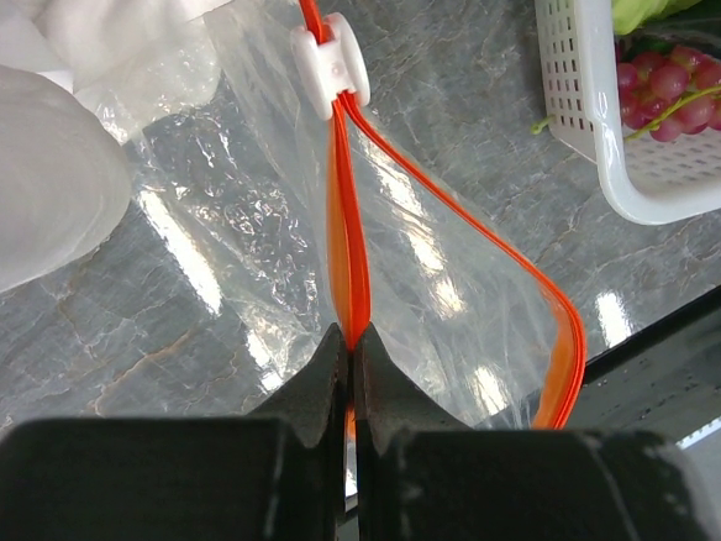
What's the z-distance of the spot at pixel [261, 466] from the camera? The depth is 3.2 cm.
